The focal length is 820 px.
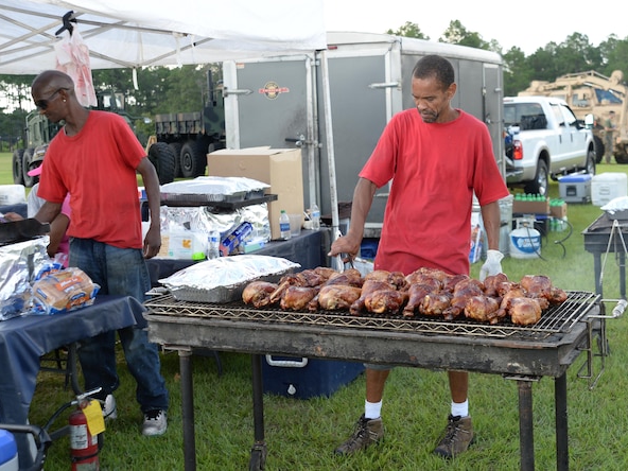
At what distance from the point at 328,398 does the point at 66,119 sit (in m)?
2.42

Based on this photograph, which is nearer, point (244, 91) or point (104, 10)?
point (104, 10)

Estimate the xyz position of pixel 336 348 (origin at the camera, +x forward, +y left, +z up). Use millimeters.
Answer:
(3235, -91, -448)

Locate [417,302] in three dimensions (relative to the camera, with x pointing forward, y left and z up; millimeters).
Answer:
(3254, -413, -269)

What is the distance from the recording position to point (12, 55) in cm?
761

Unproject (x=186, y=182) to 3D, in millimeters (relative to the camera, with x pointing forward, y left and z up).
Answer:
(5728, 892, 367)

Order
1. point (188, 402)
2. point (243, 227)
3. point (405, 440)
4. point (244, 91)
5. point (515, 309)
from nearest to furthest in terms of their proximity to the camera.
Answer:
point (515, 309), point (188, 402), point (405, 440), point (243, 227), point (244, 91)

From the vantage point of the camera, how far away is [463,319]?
3.16 metres

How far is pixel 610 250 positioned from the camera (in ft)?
18.7

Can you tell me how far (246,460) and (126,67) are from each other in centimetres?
455

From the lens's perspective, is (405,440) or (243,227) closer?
(405,440)

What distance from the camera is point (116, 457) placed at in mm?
4616

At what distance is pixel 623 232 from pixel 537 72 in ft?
246

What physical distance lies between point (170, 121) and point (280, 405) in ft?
61.4

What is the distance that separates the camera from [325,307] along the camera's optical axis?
337 cm

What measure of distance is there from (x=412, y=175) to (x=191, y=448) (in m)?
1.73

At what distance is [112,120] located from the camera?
4.70m

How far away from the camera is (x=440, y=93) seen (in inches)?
155

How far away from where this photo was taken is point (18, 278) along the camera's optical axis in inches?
157

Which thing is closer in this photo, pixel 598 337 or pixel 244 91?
pixel 598 337

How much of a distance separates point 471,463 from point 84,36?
4635 mm

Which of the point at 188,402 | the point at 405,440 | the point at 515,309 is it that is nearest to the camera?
the point at 515,309

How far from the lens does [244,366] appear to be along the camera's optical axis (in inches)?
245
